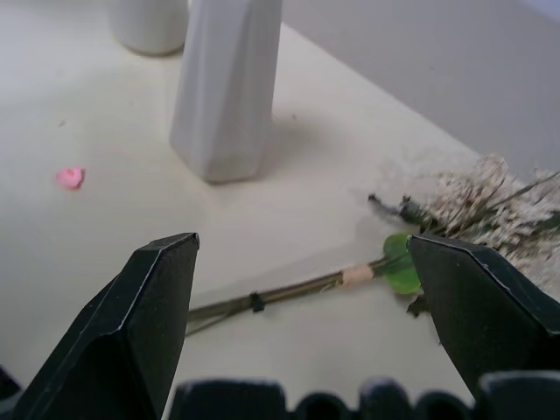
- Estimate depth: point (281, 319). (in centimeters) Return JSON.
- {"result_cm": 24.2}
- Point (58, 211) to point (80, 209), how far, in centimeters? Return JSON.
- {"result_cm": 1.4}
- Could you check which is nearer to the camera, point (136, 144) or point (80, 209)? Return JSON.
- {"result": "point (80, 209)"}
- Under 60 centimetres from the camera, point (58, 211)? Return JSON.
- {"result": true}
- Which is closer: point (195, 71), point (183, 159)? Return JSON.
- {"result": "point (195, 71)"}
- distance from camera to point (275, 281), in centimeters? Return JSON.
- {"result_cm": 25.5}
